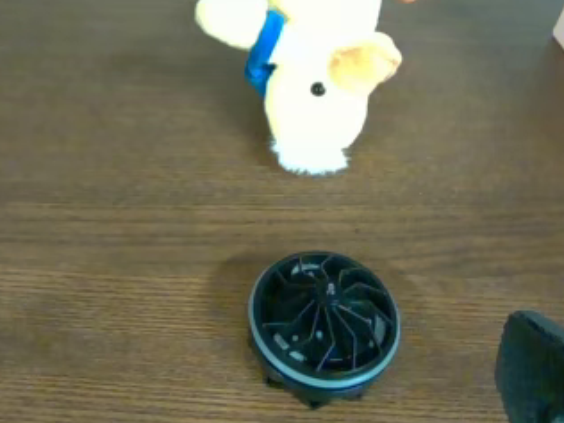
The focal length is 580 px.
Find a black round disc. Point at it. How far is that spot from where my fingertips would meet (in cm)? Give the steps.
Where the fingertips would meet: pixel (223, 346), depth ≈ 9.5 cm
Black round disc: pixel (322, 323), depth ≈ 19.5 cm
Ahead = object depth - fingertip depth = 19.5 - 9.5 = 10.0 cm
Right of the fingertips ≈ 3.2 cm
Down from the fingertips ≈ 2.8 cm
Distance = √(ahead² + right² + down²) = √(10.0² + 3.2² + 2.8²) = 10.9 cm
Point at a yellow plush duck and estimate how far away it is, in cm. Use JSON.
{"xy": [316, 43], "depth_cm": 27.0}
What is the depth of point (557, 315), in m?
0.225
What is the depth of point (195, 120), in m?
0.305
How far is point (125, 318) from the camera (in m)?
0.222
